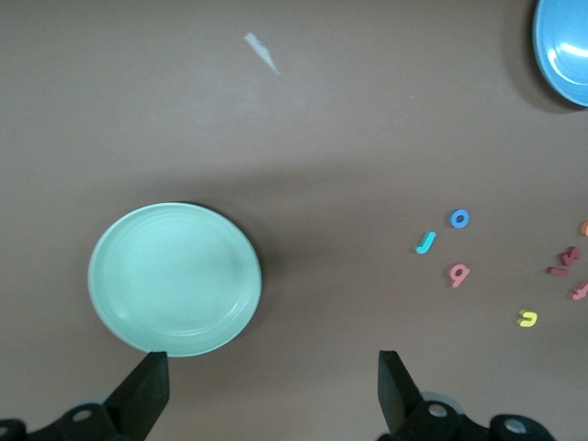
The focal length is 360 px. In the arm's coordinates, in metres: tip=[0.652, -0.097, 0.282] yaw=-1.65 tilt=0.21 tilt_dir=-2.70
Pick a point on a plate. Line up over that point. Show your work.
Plate: pixel (175, 271)
Spot straight below the gripper: (262, 212)
Gap right in the picture ~ -0.112 m
Gap up in the picture ~ -0.068 m
Picture right, in the arm's axes = (cos(yaw), sin(yaw)) = (cos(-1.65), sin(-1.65)) = (-0.079, -0.997)
Picture up, in the arm's axes = (-sin(yaw), cos(yaw)) = (0.997, -0.079)
Move = gap right * picture right + gap up * picture up = -0.112 * (-0.079, -0.997) + (-0.068) * (0.997, -0.079) = (-0.059, 0.117) m
Goal = tip + move = (0.652, -0.097) + (-0.059, 0.117) = (0.593, 0.020) m
Distance to move = sqrt((-0.059)**2 + 0.117**2) = 0.131 m
Already lined up (within 0.02 m)? 0.131 >= 0.02, so no
